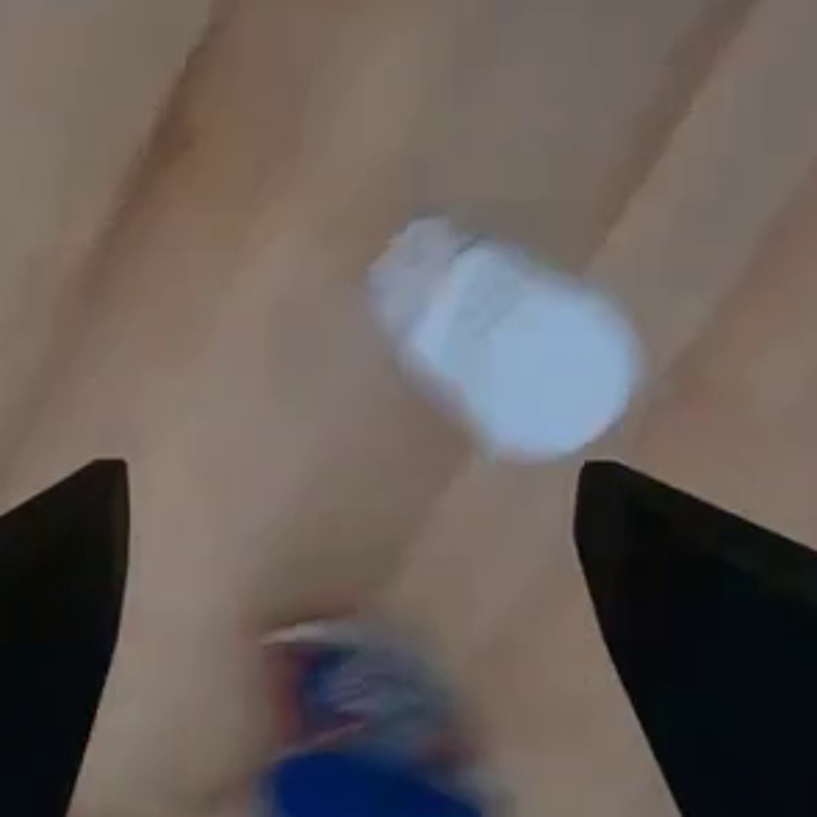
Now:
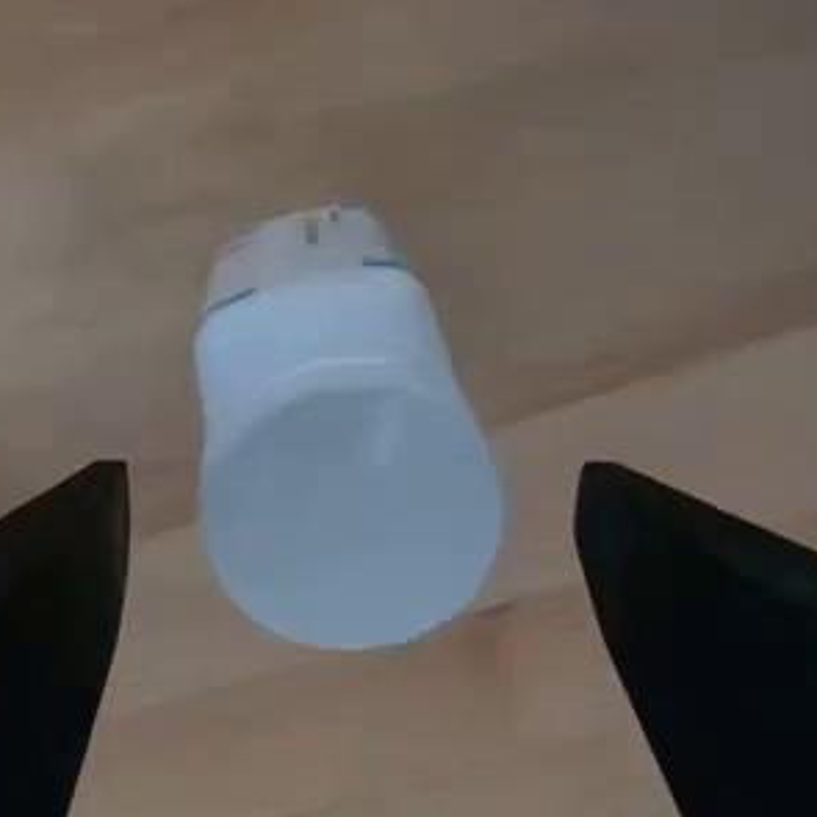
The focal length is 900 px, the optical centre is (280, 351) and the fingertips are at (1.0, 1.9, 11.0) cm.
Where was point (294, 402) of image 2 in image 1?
[493, 334]
